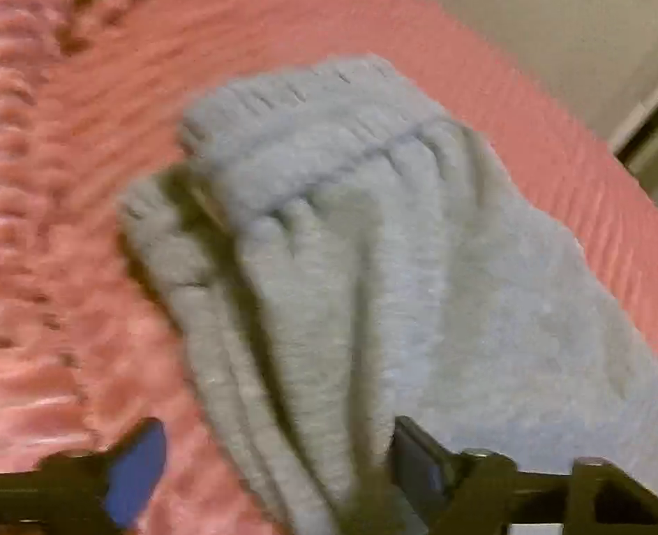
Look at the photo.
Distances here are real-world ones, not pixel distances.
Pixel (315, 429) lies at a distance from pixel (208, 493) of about 1.6 inches.
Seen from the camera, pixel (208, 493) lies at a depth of 6.0 inches.
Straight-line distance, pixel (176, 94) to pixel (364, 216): 5.5 inches.
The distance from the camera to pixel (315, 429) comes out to 6.2 inches.
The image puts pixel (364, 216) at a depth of 7.0 inches.
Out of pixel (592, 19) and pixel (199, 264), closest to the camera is pixel (199, 264).
